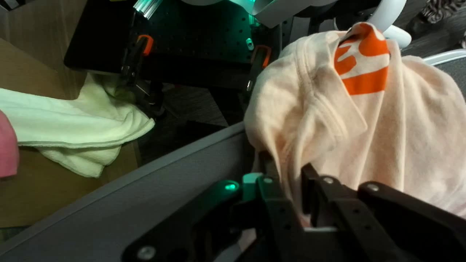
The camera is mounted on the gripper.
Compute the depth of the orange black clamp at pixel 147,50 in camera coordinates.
50.3 cm.
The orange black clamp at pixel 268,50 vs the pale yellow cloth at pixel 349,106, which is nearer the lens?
The pale yellow cloth.
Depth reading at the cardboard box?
41.5 cm.
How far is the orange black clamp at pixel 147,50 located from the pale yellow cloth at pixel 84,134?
19.5 cm.
